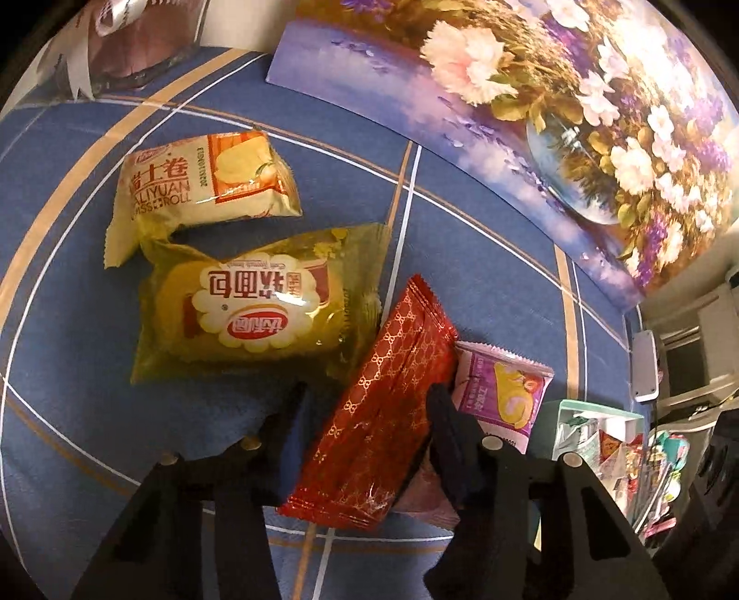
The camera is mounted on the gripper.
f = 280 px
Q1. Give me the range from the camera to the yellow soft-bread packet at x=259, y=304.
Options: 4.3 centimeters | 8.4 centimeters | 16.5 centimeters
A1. 8.4 centimeters

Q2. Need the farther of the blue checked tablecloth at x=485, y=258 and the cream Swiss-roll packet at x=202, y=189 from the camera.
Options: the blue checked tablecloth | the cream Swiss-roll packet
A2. the blue checked tablecloth

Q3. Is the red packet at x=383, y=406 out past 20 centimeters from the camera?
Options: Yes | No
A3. No

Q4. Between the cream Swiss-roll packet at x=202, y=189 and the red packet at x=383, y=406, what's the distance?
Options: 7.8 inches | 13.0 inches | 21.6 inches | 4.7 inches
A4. 4.7 inches

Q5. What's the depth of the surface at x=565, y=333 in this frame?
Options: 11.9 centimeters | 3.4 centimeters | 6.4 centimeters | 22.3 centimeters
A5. 22.3 centimeters

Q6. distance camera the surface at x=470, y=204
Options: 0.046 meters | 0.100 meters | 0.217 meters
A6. 0.217 meters

